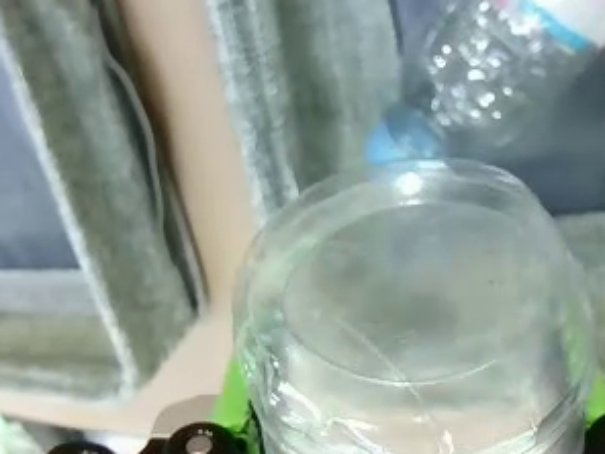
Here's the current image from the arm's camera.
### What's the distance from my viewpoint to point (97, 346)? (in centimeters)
~40 centimeters

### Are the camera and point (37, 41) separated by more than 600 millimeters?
no

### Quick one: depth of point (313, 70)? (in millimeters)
~291 millimeters

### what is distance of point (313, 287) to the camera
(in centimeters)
~13 centimeters

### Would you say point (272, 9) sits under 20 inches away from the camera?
yes

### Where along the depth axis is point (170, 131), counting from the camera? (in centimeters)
~35 centimeters

